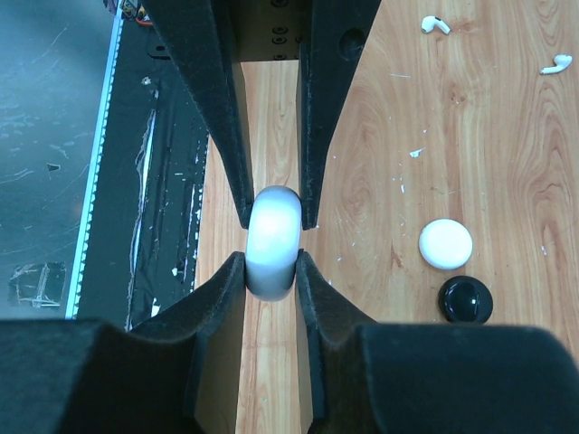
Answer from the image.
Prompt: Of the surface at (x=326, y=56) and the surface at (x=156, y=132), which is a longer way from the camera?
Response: Farther: the surface at (x=156, y=132)

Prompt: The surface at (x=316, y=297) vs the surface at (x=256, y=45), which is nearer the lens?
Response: The surface at (x=316, y=297) is closer.

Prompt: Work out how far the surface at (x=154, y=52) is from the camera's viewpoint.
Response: It's 40.7 centimetres away.

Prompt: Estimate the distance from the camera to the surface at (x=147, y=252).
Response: The camera is 36.5 centimetres from the surface at (x=147, y=252).

